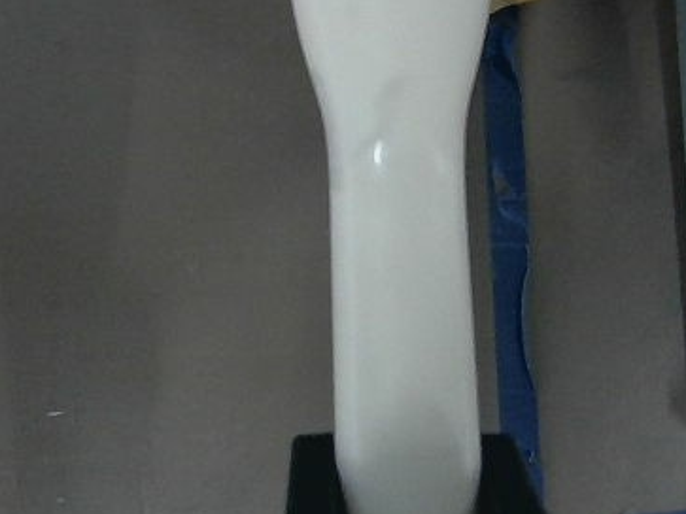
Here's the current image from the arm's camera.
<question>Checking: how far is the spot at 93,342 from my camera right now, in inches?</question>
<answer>8.3</answer>
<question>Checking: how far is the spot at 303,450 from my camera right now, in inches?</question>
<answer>6.0</answer>
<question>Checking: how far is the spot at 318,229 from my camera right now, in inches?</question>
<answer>8.5</answer>
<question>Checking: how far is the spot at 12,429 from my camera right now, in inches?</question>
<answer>8.2</answer>
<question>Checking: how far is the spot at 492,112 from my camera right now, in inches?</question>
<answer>8.7</answer>
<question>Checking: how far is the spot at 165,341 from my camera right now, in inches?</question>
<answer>8.4</answer>
